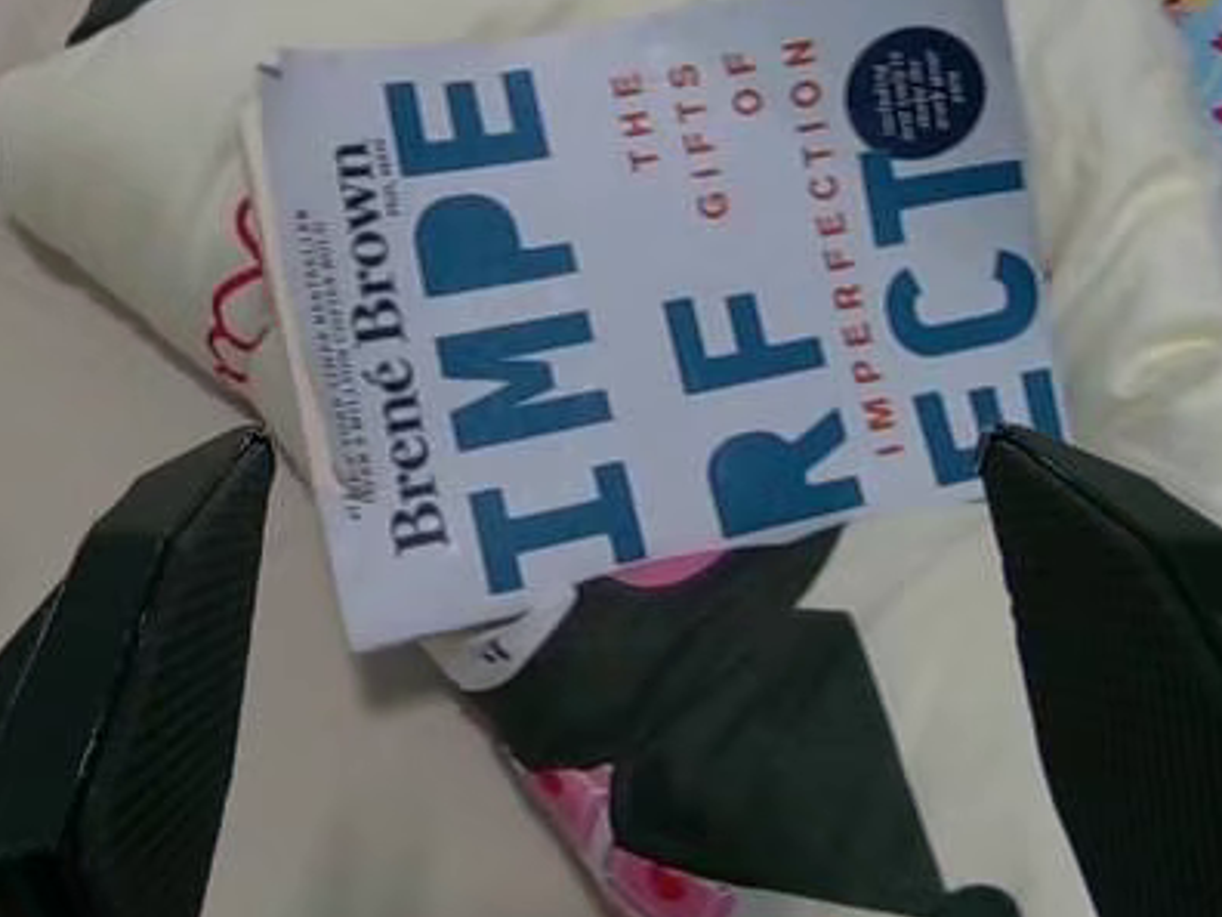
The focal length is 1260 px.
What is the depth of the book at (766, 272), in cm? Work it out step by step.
Physical span ≈ 19.3 cm
Edge pixels: (290, 357), (1031, 226)
Span in the image = √((1031 − 290)² + (357 − 226)²) = 752 px
Distance = focal length × physical span / span in the image = 1260 × 19.3 / 752 = 32.3 cm
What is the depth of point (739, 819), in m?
0.27
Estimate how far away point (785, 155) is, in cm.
33.0
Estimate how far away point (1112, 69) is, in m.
0.35
